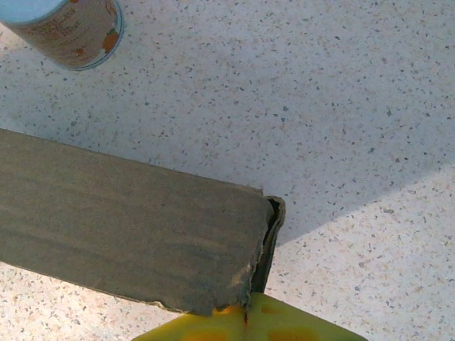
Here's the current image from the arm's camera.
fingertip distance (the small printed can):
22.7 cm
